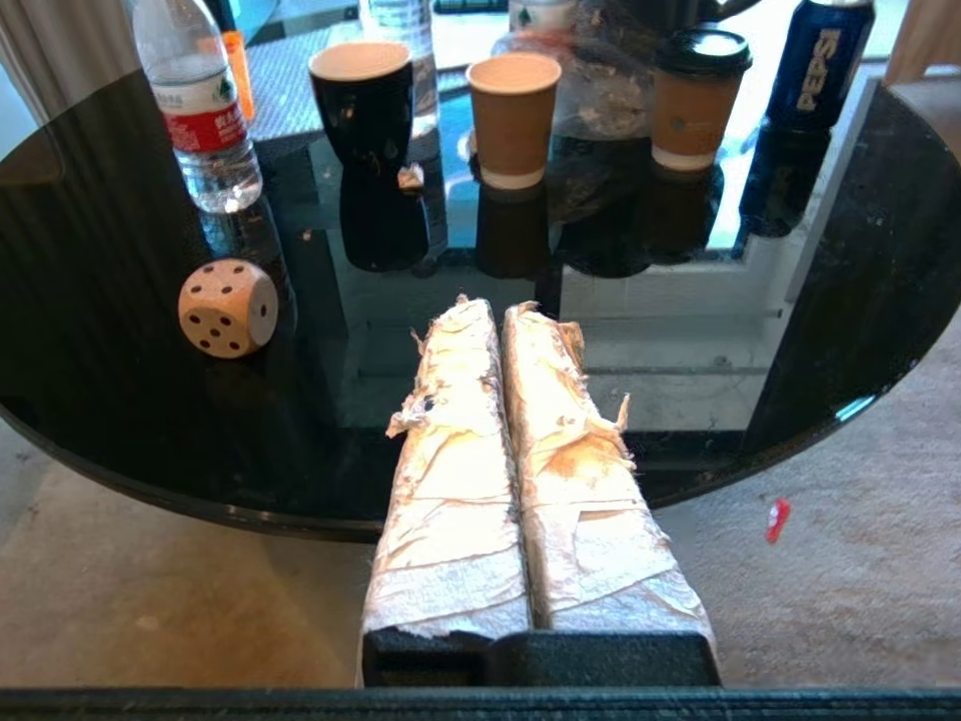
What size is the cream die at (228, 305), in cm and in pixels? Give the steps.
Physical size ≈ 6.9 cm
Edges: (228, 258), (228, 358)
Size in the image = 358 − 258 = 100 px
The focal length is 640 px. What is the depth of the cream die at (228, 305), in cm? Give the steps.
Distance = focal length × physical size ÷ size in the image = 640 × 6.9 ÷ 100 = 44.2 cm
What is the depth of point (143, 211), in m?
0.61
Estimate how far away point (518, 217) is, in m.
0.56
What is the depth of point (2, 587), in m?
0.82
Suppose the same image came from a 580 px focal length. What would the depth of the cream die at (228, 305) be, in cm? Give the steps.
Distance = focal length × physical size ÷ size in the image = 580 × 6.9 ÷ 100 = 40.0 cm
